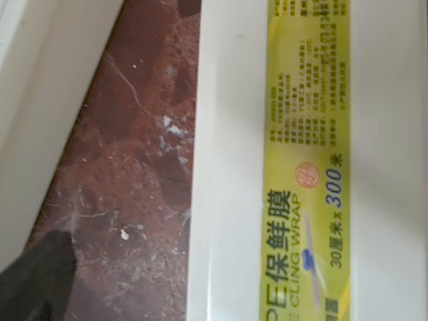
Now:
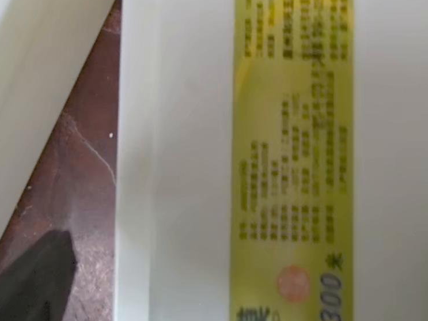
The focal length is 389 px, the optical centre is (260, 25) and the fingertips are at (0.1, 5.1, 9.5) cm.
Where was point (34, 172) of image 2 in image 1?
[86, 96]
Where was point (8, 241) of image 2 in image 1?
[71, 145]
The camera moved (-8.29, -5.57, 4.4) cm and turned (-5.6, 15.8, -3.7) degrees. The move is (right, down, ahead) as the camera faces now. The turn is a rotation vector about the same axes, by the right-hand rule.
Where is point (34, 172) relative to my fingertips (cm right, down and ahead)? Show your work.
Match in image 1: (86, 96)
Lens distortion: small
With the camera's turn undone = (86, 96) rotated by (5.6, -15.8, 3.7) degrees = (-66, 50)
Shift in y = 50 - 172 = -122 px
Pixels from centre = 50 - 25 = 25 px
Depth = (focal length * move down - pixels from centre * move ahead) / shift = (389 * (-5.57) - 25 * 4.4) / (-122) = (-2166.73 - 110) / (-122) = -2276.73 / (-122) = 18.7 cm
Right of the camera ≈ -10.9 cm
Down from the camera ≈ 6.6 cm
From the fingertips = (right, down, depth) - fingertips = (-10.9, 6.6, 18.7) - (0.1, 5.1, 9.5) = (-11.0, 1.5, 9.2) cm
Between the fingers? no
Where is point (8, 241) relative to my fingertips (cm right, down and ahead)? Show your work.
Match in image 1: (71, 145)
Lens distortion: small
With the camera's turn undone = (71, 145) rotated by (5.6, -15.8, 3.7) degrees = (-87, 106)
Shift in y = 106 - 241 = -135 px
Pixels from centre = 106 - 25 = 81 px
Depth = (focal length * move down - pixels from centre * move ahead) / shift = (389 * (-5.57) - 81 * 4.4) / (-135) = (-2166.73 - 356.4) / (-135) = -2523.13 / (-135) = 18.7 cm
Right of the camera ≈ -12.1 cm
Down from the camera ≈ 9.7 cm
From the fingertips = (right, down, depth) - fingertips = (-12.1, 9.7, 18.7) - (0.1, 5.1, 9.5) = (-12.2, 4.6, 9.2) cm
Between the fingers? no
